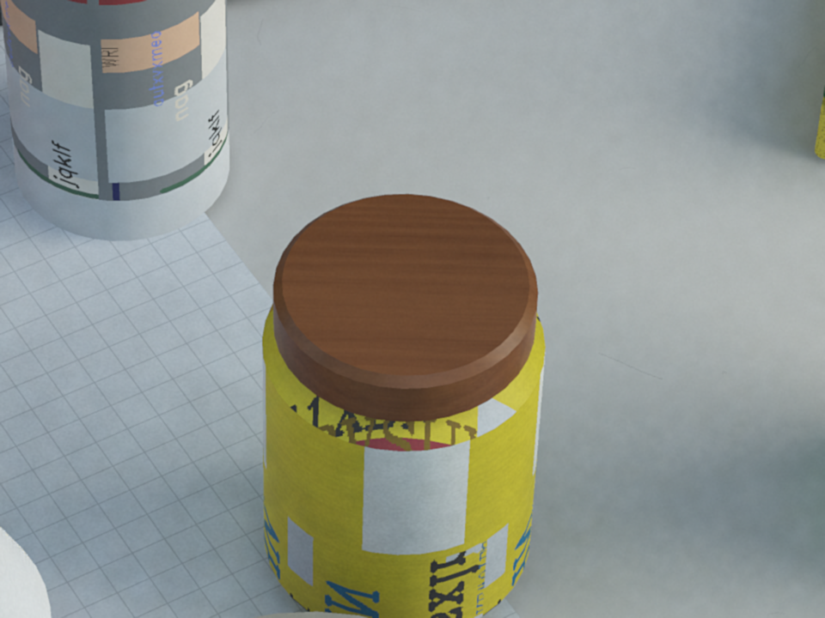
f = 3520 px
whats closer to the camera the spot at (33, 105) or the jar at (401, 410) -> the jar at (401, 410)
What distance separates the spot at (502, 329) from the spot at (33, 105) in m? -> ~0.175 m
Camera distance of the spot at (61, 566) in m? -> ~0.838 m
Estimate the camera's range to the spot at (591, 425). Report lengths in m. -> ~0.876 m
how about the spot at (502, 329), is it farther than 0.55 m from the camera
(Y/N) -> Y
